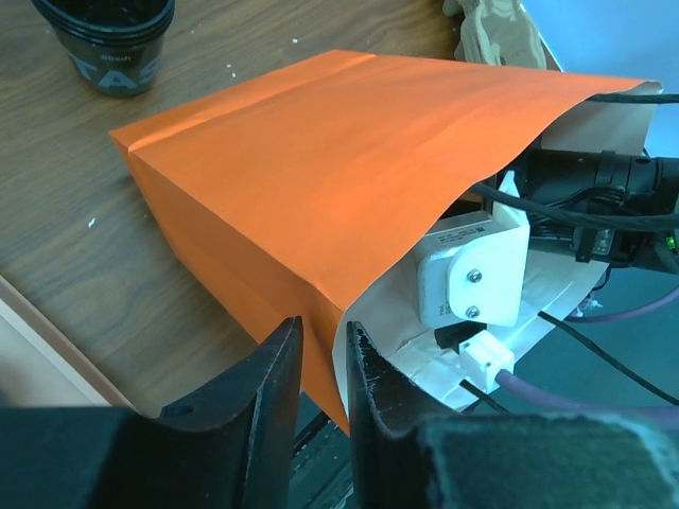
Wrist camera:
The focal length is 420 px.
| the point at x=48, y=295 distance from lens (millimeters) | 315 |
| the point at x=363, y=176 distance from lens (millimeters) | 171 |
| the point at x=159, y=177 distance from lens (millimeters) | 231 |
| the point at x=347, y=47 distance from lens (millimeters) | 469 |
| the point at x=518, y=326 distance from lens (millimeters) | 253 |
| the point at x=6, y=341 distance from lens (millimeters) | 286 |
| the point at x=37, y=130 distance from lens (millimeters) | 330 |
